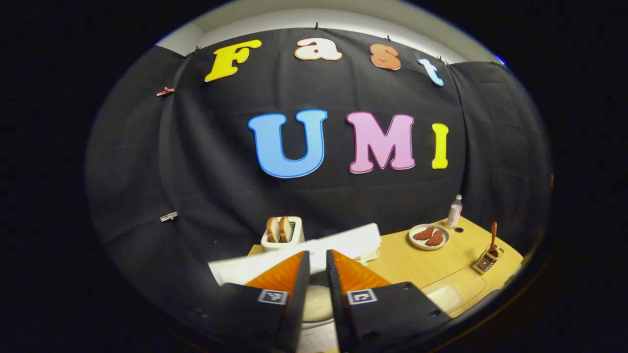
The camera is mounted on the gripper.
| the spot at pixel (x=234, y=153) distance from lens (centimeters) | 58.6 |
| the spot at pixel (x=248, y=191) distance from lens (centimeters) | 62.5 |
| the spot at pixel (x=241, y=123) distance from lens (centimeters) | 55.7 |
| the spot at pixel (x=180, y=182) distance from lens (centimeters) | 55.9 |
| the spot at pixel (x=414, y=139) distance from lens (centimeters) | 61.8 |
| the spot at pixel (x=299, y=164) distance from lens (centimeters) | 62.5 |
